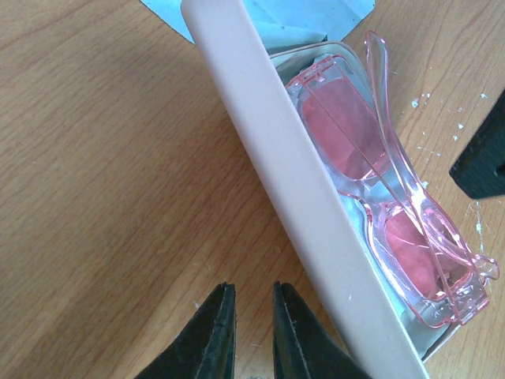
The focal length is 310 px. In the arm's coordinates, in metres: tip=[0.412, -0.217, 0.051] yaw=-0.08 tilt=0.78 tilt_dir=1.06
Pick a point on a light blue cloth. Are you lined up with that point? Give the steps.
Light blue cloth: pixel (295, 23)
Going straight down, the gripper lands at: (219, 295)
Gap right in the picture ≈ 0.040 m
Gap up in the picture ≈ 0.149 m
Picture right, in the arm's axes = (cos(yaw), sin(yaw)) = (cos(-0.08), sin(-0.08)) = (0.997, -0.080)
Picture up, in the arm's axes = (-sin(yaw), cos(yaw)) = (0.080, 0.997)
Move = gap right * picture right + gap up * picture up = 0.040 * (0.997, -0.080) + 0.149 * (0.080, 0.997) = (0.052, 0.145) m
Target = tip + move = (0.412, -0.217) + (0.052, 0.145) = (0.464, -0.072) m
Distance to move = sqrt(0.052^2 + 0.145^2) = 0.154 m
Lined up (within 0.02 m)? 0.154 >= 0.02, so no
